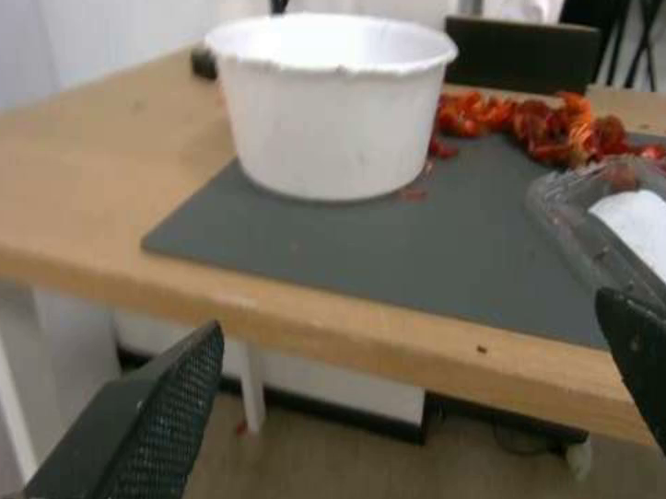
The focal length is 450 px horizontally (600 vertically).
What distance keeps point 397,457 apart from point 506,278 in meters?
0.922

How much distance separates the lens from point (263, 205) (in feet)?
1.267

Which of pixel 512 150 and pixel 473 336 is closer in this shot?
pixel 473 336

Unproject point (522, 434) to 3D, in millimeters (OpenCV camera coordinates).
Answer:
(513, 375, 1158)

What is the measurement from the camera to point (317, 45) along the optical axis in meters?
0.525

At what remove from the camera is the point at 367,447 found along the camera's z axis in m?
1.167

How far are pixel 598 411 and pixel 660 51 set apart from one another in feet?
9.293

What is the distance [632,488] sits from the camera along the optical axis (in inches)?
41.18

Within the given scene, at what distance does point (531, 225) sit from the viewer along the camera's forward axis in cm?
36.5

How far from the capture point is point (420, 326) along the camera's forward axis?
0.270 meters

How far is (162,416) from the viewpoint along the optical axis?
9.2cm

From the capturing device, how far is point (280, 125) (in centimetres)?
36.2

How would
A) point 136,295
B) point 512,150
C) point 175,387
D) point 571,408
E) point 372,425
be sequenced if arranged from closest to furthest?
point 175,387
point 571,408
point 136,295
point 512,150
point 372,425

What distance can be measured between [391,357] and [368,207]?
5.69 inches

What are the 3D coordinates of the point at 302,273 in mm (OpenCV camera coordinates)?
(-20, 13, 310)

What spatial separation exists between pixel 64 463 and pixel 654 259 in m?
0.327

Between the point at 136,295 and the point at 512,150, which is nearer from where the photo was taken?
the point at 136,295

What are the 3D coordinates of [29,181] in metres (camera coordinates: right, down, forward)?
(-0.267, -0.044, 0.419)

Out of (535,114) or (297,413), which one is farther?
(297,413)

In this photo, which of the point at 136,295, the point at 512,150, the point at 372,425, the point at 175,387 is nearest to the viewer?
the point at 175,387

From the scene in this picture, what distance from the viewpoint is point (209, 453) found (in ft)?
3.832

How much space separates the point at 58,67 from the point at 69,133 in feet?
2.242

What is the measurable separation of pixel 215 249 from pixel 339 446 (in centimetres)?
93.1
